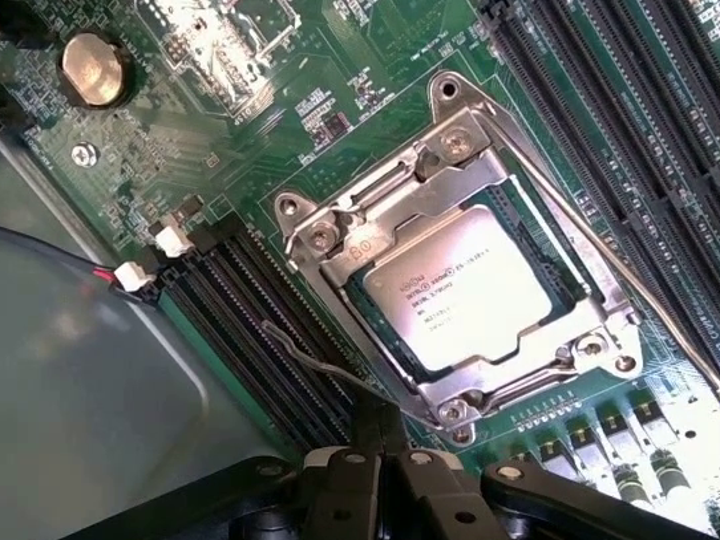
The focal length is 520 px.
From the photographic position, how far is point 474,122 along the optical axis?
136mm

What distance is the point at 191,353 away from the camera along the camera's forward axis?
184mm

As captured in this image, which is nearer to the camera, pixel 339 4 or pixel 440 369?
pixel 339 4

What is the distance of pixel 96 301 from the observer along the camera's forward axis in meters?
0.165

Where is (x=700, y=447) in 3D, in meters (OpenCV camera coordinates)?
(0.105, 0.055, 0.164)

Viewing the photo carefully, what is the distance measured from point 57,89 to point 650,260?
0.183 metres

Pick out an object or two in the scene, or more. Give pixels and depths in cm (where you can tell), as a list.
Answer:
- cpu [456,287]: 15.2 cm
- thin wire lever [310,360]

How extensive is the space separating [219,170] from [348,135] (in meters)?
0.042

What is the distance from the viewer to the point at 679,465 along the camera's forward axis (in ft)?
0.550

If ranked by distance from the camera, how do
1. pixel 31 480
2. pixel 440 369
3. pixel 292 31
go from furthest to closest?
pixel 440 369 → pixel 292 31 → pixel 31 480

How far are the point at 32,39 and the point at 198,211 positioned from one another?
68mm

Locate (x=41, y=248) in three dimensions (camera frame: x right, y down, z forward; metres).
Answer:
(-0.098, -0.007, 0.156)

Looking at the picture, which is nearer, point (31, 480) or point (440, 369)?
point (31, 480)

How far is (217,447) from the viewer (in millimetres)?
176

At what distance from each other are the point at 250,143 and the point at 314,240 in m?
0.035

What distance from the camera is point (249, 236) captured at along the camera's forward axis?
16.6 centimetres

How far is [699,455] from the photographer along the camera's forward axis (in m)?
0.165

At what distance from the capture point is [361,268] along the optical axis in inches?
6.15
